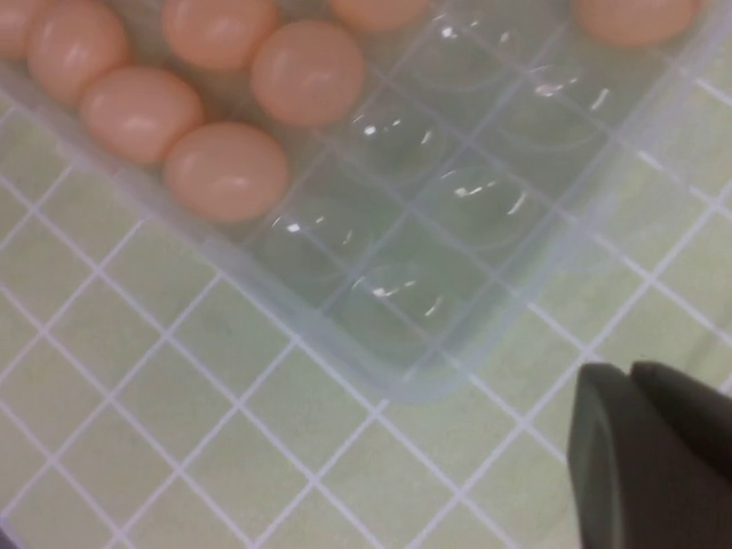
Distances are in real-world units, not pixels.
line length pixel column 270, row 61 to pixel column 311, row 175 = 5cm
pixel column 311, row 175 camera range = 32cm
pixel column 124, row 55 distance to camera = 32cm
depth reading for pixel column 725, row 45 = 30cm
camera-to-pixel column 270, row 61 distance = 29cm
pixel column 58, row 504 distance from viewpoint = 32cm
